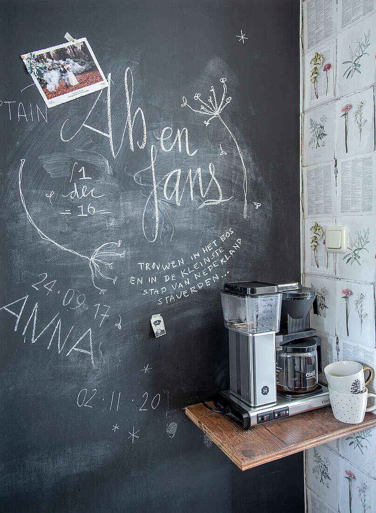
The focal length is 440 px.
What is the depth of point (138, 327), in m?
1.201
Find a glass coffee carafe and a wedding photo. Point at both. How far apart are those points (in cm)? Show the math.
Glass coffee carafe: pixel (297, 366), depth ~ 120.2 cm
Wedding photo: pixel (65, 72), depth ~ 110.9 cm
Difference in the image plane ~ 96.9 cm
Depth difference = 120.2 - 110.9 = 9.3 cm
Distance = sqrt(difference in the image plane**2 + depth difference**2) = sqrt(96.9**2 + 9.3**2) = 97.3 cm
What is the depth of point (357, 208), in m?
1.210
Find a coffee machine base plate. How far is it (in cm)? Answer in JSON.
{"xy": [271, 409], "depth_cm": 112.1}
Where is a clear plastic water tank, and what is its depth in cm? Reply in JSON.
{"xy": [251, 307], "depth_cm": 114.1}
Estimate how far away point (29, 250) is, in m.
1.095
